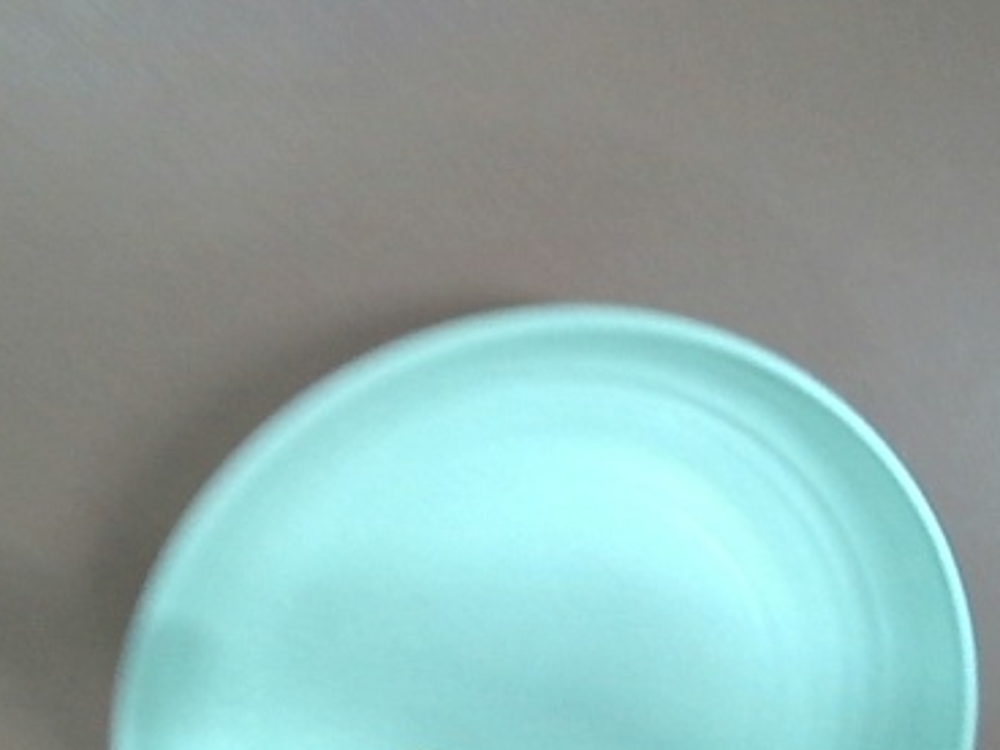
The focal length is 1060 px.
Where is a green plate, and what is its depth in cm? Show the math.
Position in the image: (582, 555)
Edges: (147, 586), (974, 693)
Size in pixels = sqrt((974 - 147)^2 + (693 - 586)^2) = 834 px
Real size ≈ 19.2 cm
Depth = focal length * real size / size in pixels = 1060 * 19.2 / 834 = 24.4 cm
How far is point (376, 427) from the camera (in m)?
0.230
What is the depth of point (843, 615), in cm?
25.8
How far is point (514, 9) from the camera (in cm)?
23.1
